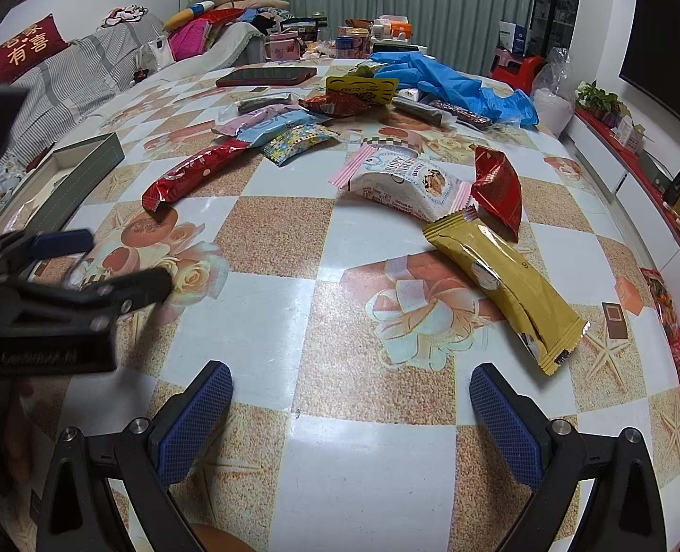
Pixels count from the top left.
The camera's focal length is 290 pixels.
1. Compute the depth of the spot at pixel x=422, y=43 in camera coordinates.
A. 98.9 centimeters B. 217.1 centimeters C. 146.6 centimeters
B
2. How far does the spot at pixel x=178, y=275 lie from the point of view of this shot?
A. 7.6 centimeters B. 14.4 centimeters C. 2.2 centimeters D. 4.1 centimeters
B
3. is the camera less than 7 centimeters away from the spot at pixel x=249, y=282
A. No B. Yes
A
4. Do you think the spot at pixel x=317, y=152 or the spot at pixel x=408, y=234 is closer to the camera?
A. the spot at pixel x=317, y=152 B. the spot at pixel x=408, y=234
B
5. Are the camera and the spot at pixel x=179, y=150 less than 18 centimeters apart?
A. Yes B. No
B
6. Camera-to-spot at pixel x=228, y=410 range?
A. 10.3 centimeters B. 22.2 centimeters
A
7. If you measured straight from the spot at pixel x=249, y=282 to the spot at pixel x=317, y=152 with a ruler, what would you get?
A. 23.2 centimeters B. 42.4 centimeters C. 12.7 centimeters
C
